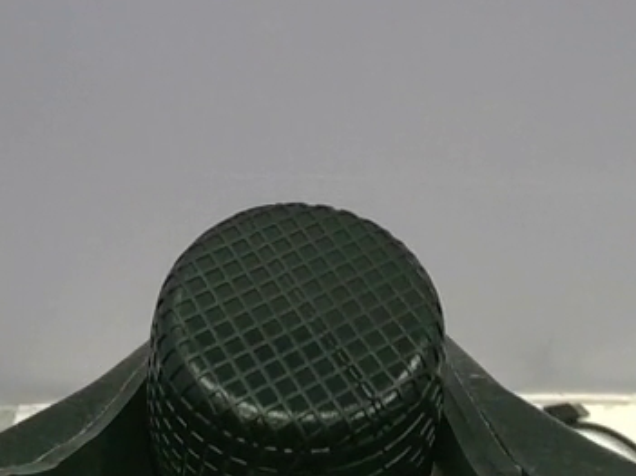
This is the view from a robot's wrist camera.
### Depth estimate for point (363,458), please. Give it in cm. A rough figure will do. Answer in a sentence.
Looking through the camera, point (363,458) is about 9 centimeters away.

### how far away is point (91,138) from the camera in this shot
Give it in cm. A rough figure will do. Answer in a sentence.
The range from the camera to point (91,138) is 46 centimeters.

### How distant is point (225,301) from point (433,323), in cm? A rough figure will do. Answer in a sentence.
The distance of point (433,323) from point (225,301) is about 3 centimeters.

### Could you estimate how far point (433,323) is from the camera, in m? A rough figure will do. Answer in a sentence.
Point (433,323) appears at a camera distance of 0.10 meters.

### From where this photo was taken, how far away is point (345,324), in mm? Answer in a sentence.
The distance between the lens and point (345,324) is 102 millimeters.

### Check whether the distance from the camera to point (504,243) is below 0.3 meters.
no

